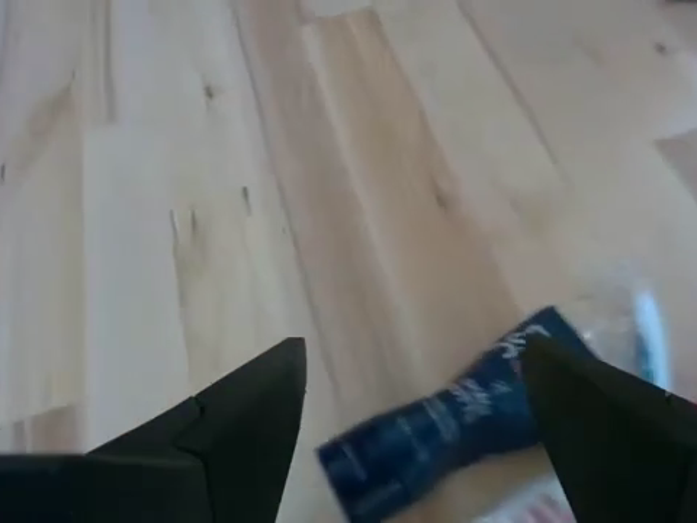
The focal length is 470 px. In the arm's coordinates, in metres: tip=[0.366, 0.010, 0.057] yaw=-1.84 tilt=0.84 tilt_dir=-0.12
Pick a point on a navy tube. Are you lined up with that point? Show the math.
Navy tube: at (450, 427)
Spot straight below the gripper: (433, 390)
Gap right in the image ≈ 0.004 m
Gap up in the image ≈ -0.011 m
Image right, in the arm's axes = (cos(yaw), sin(yaw)) = (cos(-1.84), sin(-1.84)) = (-0.266, -0.964)
Image up, in the arm's axes = (-sin(yaw), cos(yaw)) = (0.964, -0.266)
Move = gap right * image right + gap up * image up = 0.004 * (-0.266, -0.964) + (-0.011) * (0.964, -0.266) = (-0.012, -0.001) m
Goal = tip + move = (0.366, 0.010) + (-0.012, -0.001) = (0.354, 0.009) m
Distance to move = sqrt((-0.012)^2 + (-0.001)^2) = 0.012 m
Lined up (within 0.02 m)? 0.012 < 0.02, so yes
